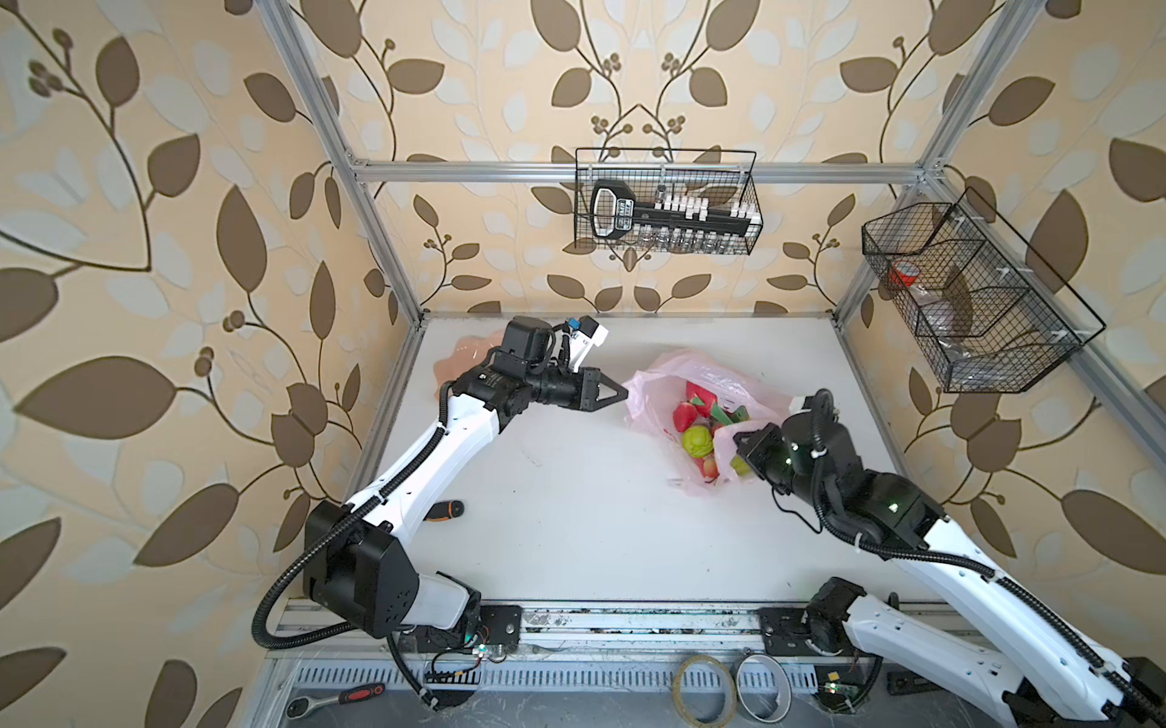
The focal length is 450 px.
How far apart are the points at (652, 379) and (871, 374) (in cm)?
73.7
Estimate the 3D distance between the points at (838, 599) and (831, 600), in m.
0.011
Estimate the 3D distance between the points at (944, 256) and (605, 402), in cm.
72.0
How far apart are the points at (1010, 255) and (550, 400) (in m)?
0.791
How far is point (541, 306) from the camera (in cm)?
124.4
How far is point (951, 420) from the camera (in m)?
0.892
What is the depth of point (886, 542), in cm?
47.4
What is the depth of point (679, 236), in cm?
89.3
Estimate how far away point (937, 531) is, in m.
0.466
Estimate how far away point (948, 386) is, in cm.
68.1
